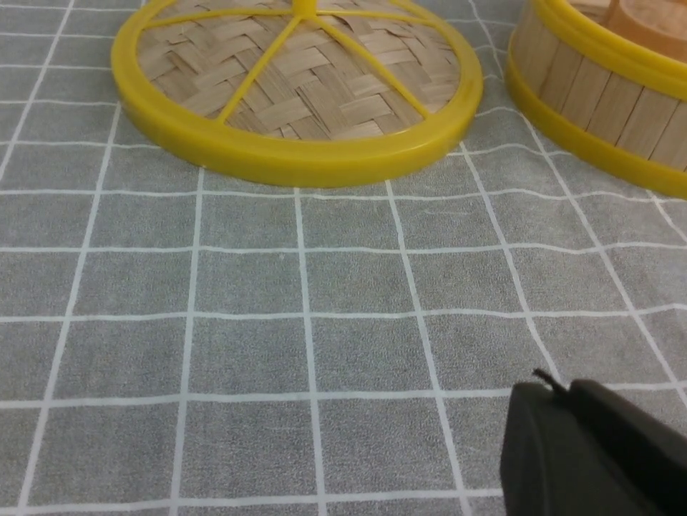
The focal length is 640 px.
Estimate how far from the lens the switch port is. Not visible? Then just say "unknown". unknown
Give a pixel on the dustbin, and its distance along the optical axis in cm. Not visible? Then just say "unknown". unknown
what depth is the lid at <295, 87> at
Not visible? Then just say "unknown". About 32.9 cm.
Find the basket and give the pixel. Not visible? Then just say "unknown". <625, 122>
